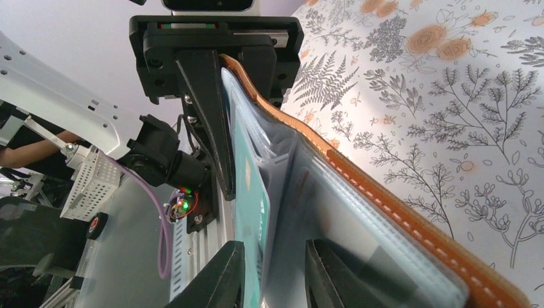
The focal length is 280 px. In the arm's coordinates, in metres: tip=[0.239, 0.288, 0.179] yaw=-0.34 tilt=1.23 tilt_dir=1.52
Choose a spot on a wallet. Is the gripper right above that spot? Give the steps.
Wallet: at (308, 198)
Spot straight below the gripper: (302, 264)
Offset right in the image ≈ 0.016 m
Offset up in the image ≈ 0.014 m
Image right, in the arm's axes = (cos(yaw), sin(yaw)) = (cos(-0.34), sin(-0.34)) = (0.943, -0.333)
Image up, in the arm's axes = (-sin(yaw), cos(yaw)) = (0.333, 0.943)
Move = offset right × image right + offset up × image up = 0.016 × (0.943, -0.333) + 0.014 × (0.333, 0.943) = (0.020, 0.008) m
Goal = tip + move = (0.239, 0.288) + (0.020, 0.008) = (0.259, 0.296) m
Distance to move = √(0.020² + 0.008²) = 0.022 m
Lined up (within 0.02 m)? 0.022 ≥ 0.02, so no
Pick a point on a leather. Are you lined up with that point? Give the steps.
Leather: at (493, 293)
Spot straight below the gripper: (302, 264)
Offset right in the image ≈ 0.056 m
Offset up in the image ≈ -0.020 m
Image right, in the arm's axes = (cos(yaw), sin(yaw)) = (cos(-0.34), sin(-0.34)) = (0.943, -0.333)
Image up, in the arm's axes = (-sin(yaw), cos(yaw)) = (0.333, 0.943)
Move = offset right × image right + offset up × image up = 0.056 × (0.943, -0.333) + (-0.020) × (0.333, 0.943) = (0.046, -0.038) m
Goal = tip + move = (0.239, 0.288) + (0.046, -0.038) = (0.285, 0.250) m
Distance to move = √(0.046² + (-0.038)²) = 0.060 m
Lined up (within 0.02 m)? 0.060 ≥ 0.02, so no
